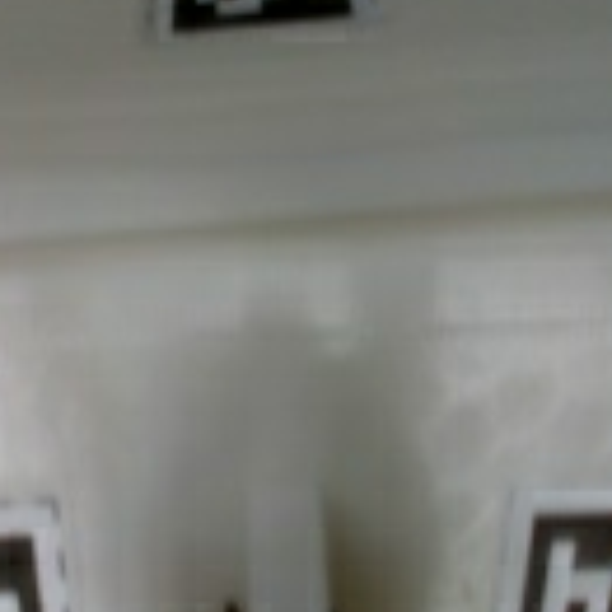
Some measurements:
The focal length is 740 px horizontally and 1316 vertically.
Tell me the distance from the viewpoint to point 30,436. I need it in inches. That's 2.8 inches.
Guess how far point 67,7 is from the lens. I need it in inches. Close to 3.2 inches.
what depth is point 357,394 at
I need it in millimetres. Somewhere near 73 millimetres.
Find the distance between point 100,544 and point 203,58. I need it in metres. Straight line: 0.031 metres.
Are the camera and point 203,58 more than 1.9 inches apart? yep
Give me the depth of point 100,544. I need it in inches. I'd estimate 3.0 inches.
